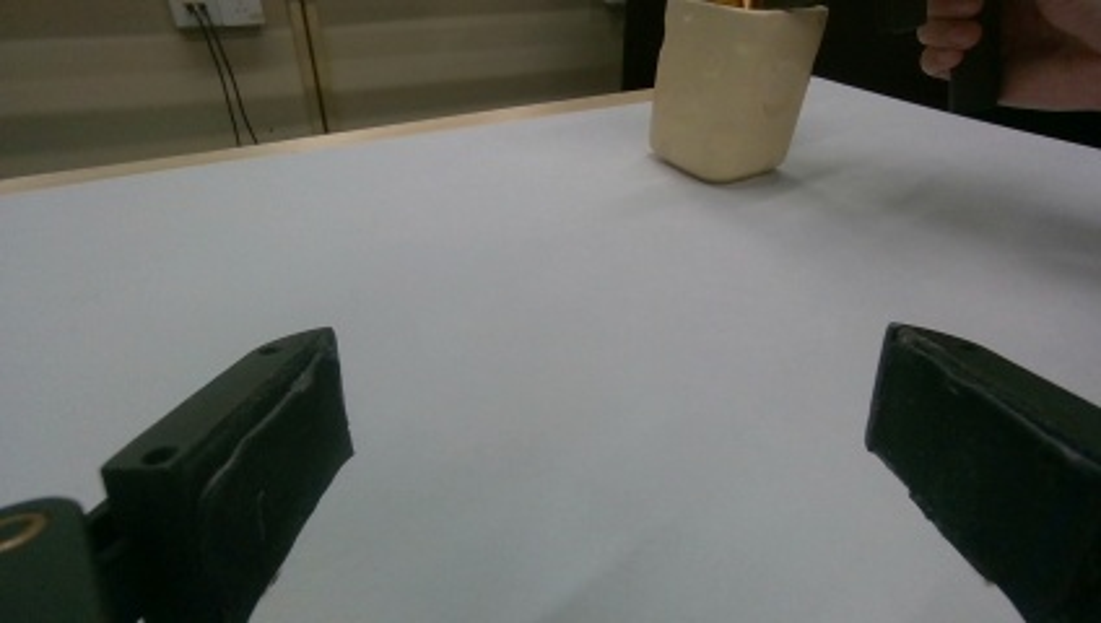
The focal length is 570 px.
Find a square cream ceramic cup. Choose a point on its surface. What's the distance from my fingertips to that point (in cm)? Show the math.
Where the fingertips would meet: at (599, 349), depth ≈ 11.4 cm
Square cream ceramic cup: at (738, 53), depth ≈ 33.7 cm
Forward = object depth − fingertip depth = 33.7 − 11.4 = 22.3 cm
Right of the fingertips ≈ 10.3 cm
Down from the fingertips ≈ -16.3 cm
Straight-line distance = √(forward² + right² + down²) = √(22.3² + 10.3² + (-16.3)²) = 29.5 cm
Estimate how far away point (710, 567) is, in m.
0.163
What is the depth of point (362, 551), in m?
0.161
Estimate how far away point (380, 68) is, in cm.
146.9
